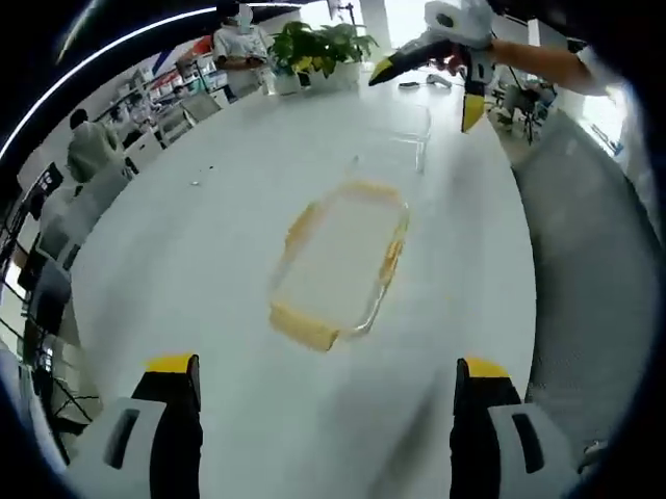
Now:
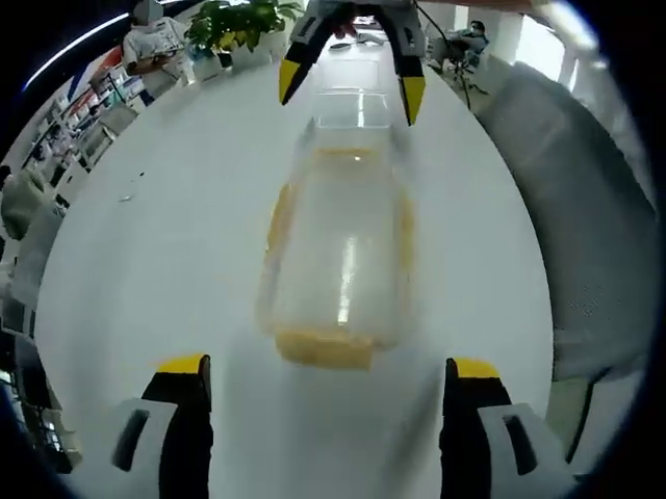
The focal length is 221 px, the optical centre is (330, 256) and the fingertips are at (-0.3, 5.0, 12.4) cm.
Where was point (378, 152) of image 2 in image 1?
[401, 192]
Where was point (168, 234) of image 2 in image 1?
[221, 219]
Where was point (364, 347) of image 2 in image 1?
[329, 333]
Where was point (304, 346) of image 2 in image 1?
[289, 321]
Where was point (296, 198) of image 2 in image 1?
[320, 217]
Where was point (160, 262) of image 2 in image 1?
[209, 238]
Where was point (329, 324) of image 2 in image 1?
[311, 310]
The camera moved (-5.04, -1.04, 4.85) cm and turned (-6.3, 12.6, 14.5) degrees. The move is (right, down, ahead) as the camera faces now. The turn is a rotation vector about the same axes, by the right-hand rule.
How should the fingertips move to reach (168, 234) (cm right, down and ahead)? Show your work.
Match in image 1: (221, 219)
Lens distortion: too large to triangulate
Depth by eye ≈ 20.4 cm
Right of the camera ≈ -18.9 cm
Down from the camera ≈ -2.6 cm
Offset = (right, down, depth) − fingertips = (-18.9, -2.6, 20.4) − (-0.3, 5.0, 12.4) = (-18.6, -7.6, 8.0) cm
Would the fingertips close on that exact spot? no
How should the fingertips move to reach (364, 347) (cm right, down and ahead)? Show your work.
Match in image 1: (329, 333)
Lens distortion: small
Without the rotation = (329, 333) rotated by (6.3, -12.6, -14.5) degrees = (297, 312)
Parallax in x = 297 − 364 = -67 px
Pixels from centre = 297 − 330 = -33 px
Depth = (focal length × move right − pixels from centre × move ahead) / parallax = (221 × (-5.04) − (-33) × 4.85) / (-67) = (-1113.84 − (-160.05)) / (-67) = -953.79 / (-67) = 14.2 cm
Right of the camera ≈ 2.3 cm
Down from the camera ≈ 6.3 cm
Offset = (right, down, depth) − fingertips = (2.3, 6.3, 14.2) − (-0.3, 5.0, 12.4) = (2.6, 1.3, 1.8) cm
Would the fingertips close on that exact spot? no
